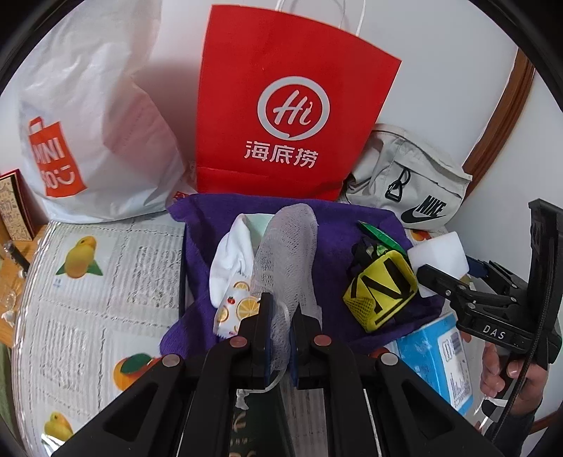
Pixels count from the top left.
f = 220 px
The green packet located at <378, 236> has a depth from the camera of 0.294 m.
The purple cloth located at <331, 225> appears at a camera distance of 0.329 m.
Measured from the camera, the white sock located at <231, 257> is 0.228 m away.
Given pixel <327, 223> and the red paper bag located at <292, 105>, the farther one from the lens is pixel <327, 223>.
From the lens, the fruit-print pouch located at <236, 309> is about 0.192 m away.
